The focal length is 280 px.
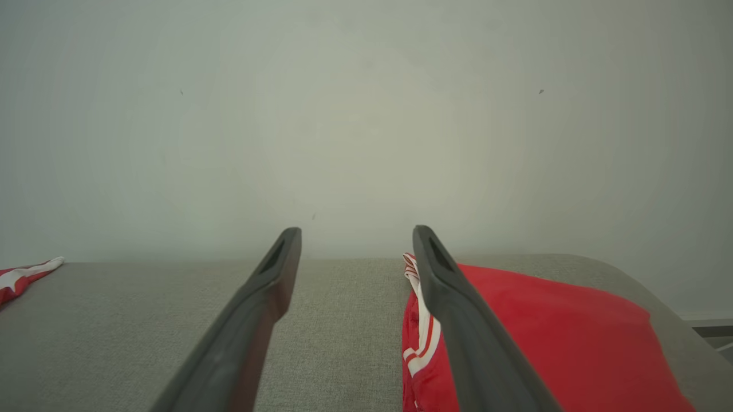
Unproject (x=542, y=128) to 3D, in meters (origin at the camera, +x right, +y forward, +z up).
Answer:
(0.260, 0.409, 0.110)

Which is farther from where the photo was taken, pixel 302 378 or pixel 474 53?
pixel 474 53

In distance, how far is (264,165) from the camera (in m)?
0.479

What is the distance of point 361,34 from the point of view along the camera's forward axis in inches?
15.04

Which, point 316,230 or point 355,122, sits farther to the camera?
point 316,230

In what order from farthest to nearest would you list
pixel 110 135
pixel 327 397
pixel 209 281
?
pixel 110 135 > pixel 209 281 > pixel 327 397

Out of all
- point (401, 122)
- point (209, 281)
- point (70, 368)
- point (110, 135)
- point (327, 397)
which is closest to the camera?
point (327, 397)

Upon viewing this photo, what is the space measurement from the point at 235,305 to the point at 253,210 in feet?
1.572

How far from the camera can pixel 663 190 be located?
1.396 feet

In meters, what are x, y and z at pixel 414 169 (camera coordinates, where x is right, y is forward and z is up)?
(0.080, 0.457, 0.055)

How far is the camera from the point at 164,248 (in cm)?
57.5

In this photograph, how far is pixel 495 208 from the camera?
18.55 inches

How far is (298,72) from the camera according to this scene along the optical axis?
41.1cm

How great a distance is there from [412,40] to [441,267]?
38.2cm

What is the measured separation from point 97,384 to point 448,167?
0.480 metres

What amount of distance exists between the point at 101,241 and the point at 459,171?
74.5 centimetres

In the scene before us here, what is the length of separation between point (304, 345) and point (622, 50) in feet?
1.723

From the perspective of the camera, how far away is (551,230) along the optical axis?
0.477 metres

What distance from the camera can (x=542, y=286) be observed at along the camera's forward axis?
0.875ft

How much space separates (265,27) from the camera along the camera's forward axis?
1.280ft

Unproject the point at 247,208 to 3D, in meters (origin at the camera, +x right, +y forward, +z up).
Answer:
(-0.217, 0.518, -0.009)

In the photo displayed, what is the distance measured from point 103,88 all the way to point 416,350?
0.612m
